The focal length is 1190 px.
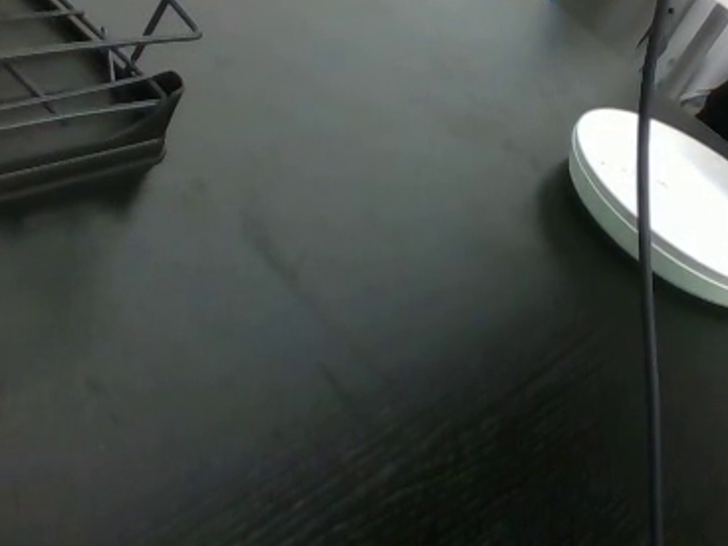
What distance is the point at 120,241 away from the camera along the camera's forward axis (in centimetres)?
55.5

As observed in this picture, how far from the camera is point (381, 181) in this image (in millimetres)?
704

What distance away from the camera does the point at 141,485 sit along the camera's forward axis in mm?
453

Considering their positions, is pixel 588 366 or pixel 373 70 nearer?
pixel 588 366

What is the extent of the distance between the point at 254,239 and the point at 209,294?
0.189 feet

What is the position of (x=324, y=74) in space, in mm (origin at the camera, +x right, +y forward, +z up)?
(-26, 777, 130)

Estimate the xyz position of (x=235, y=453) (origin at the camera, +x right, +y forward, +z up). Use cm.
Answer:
(-5.1, 48.5, -7.2)

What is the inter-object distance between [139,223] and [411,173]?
0.687 feet

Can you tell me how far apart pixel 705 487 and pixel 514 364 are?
0.11m

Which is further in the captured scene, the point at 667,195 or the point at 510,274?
the point at 667,195

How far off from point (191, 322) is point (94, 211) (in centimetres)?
7.7

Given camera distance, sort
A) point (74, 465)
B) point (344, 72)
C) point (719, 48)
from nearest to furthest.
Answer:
point (74, 465), point (344, 72), point (719, 48)

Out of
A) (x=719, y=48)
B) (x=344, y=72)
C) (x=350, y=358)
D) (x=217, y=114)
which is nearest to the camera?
(x=350, y=358)

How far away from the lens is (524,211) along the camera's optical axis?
2.480 feet

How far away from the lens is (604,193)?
0.78 m

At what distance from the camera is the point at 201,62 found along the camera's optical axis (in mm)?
717

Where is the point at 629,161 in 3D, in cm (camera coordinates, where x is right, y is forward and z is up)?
(19.4, 86.5, 8.1)

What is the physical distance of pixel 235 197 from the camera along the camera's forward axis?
62.4 cm

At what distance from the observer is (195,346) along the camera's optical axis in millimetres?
523

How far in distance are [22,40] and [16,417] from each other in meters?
0.26

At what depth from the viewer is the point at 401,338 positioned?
593 millimetres

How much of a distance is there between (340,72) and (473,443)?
32.4 centimetres

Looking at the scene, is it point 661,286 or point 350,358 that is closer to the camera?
point 350,358
